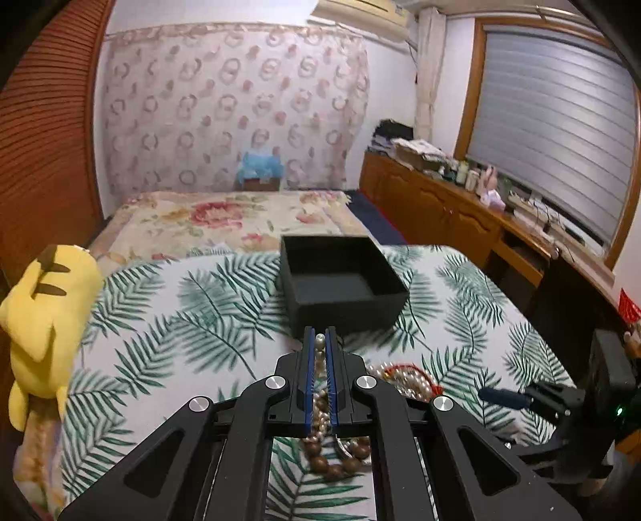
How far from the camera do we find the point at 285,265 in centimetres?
28.6

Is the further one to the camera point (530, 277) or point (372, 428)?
point (530, 277)

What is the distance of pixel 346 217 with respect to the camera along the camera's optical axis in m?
1.282

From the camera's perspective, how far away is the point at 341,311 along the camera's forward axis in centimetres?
24.5

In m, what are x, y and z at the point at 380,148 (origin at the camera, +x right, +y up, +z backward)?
(0.550, 1.141, -2.013)

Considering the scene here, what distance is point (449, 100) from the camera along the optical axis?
5.004 ft

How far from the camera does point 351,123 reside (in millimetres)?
1909

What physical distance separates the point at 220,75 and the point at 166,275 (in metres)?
1.925

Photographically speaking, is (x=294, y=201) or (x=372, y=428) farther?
(x=294, y=201)

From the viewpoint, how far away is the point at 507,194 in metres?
1.263

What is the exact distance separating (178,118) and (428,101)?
209.1 cm

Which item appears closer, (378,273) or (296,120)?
(378,273)

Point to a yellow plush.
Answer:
(48, 305)

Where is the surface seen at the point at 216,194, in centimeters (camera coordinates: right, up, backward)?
(-58.4, 44.2, -125.6)

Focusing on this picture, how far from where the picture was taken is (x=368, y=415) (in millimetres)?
69

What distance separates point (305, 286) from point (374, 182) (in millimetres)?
2020

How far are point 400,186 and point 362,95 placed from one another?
36.73 inches

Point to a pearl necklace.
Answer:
[319,344]

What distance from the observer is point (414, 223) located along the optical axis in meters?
1.708
